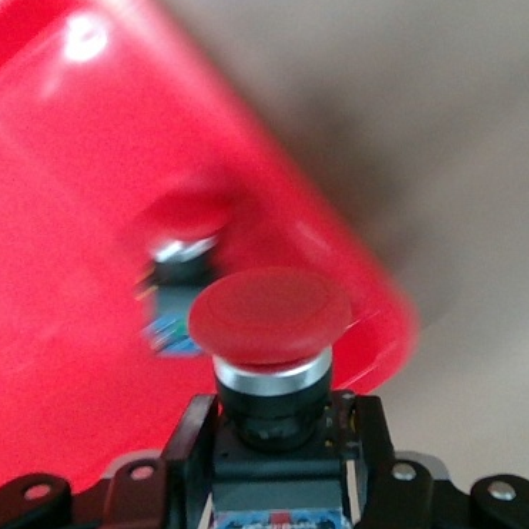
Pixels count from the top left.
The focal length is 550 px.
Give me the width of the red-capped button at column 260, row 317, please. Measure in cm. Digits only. 3.8
